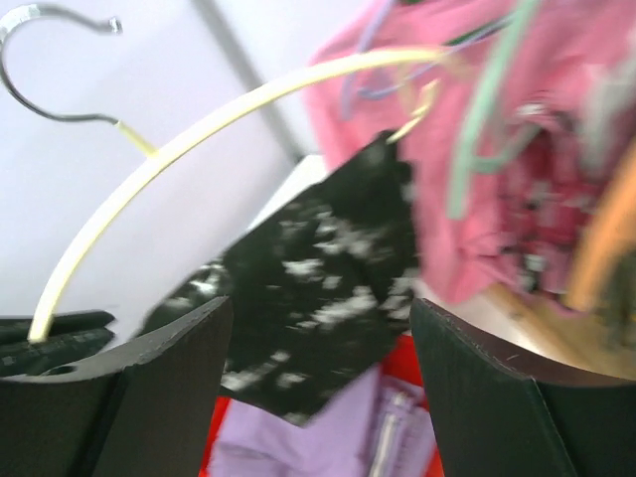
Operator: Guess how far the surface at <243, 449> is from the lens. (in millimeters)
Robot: 550 mm
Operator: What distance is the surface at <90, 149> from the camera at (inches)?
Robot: 28.9 in
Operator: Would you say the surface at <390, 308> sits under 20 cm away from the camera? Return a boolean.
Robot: False
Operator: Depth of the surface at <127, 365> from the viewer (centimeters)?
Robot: 7.3 cm
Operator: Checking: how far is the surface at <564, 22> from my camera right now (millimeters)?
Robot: 307 mm
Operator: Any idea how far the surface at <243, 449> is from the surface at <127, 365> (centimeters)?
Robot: 55.8 cm
